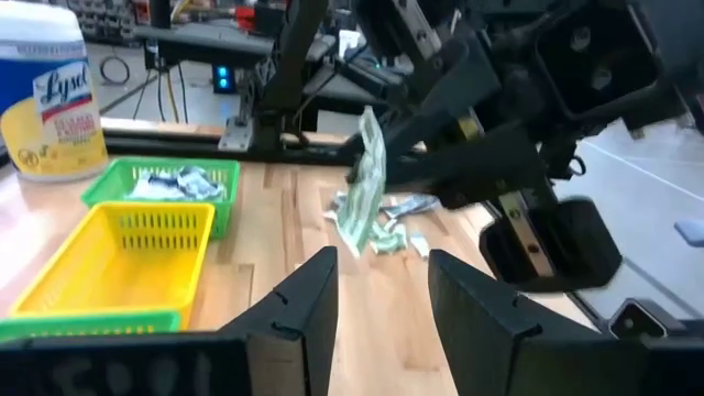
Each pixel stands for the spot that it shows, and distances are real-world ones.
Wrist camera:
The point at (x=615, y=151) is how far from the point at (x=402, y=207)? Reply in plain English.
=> The segment joining the point at (x=402, y=207) and the point at (x=615, y=151) has a length of 438.9 cm.
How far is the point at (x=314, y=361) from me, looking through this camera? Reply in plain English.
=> The camera depth at the point at (x=314, y=361) is 7.1 cm.
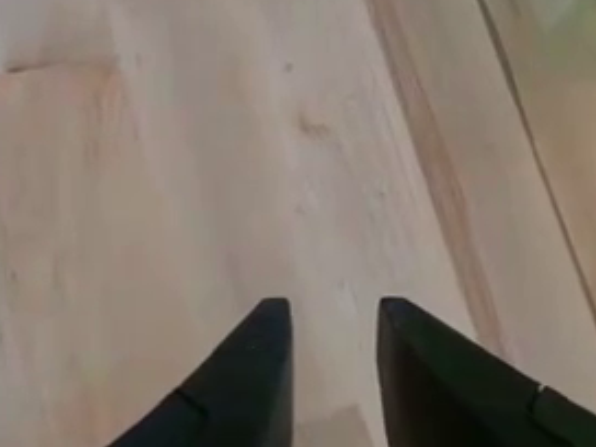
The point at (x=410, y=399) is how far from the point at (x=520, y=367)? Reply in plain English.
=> The segment joining the point at (x=520, y=367) and the point at (x=410, y=399) has a length of 15.4 cm.
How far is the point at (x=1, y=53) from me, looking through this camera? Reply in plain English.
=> The camera depth at the point at (x=1, y=53) is 21.1 cm.
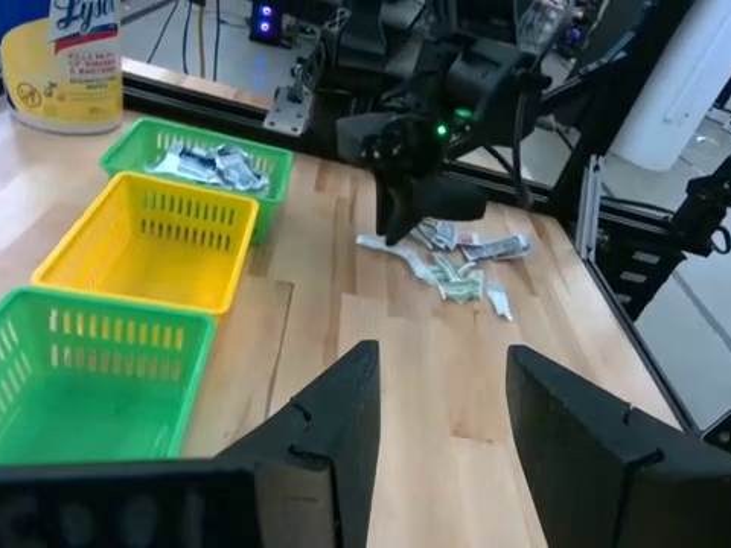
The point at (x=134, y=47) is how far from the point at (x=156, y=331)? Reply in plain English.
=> The segment joining the point at (x=156, y=331) and the point at (x=134, y=47) has a length of 319.5 cm.
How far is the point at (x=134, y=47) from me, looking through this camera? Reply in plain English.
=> The camera depth at the point at (x=134, y=47) is 295.4 cm.
